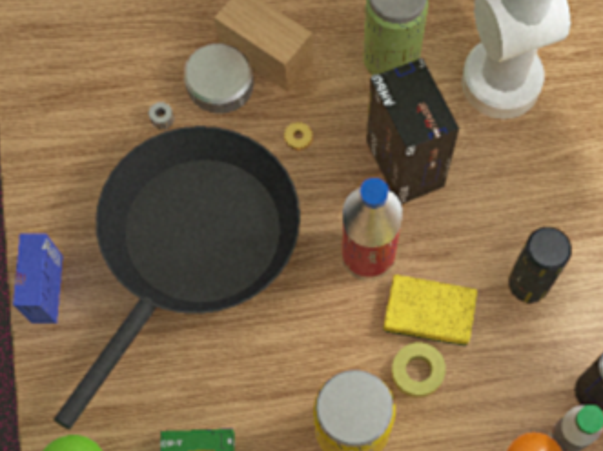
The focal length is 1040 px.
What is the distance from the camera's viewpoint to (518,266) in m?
1.190

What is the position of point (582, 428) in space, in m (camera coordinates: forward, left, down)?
(1.074, -0.300, 0.217)

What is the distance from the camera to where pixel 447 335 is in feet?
3.992

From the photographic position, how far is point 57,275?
1267mm

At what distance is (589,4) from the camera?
1.405 metres

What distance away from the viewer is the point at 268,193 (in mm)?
1312

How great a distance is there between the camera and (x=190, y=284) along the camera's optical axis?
127.2cm

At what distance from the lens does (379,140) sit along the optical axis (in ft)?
4.142

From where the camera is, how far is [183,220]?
1.302 m

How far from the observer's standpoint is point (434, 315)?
4.024 ft
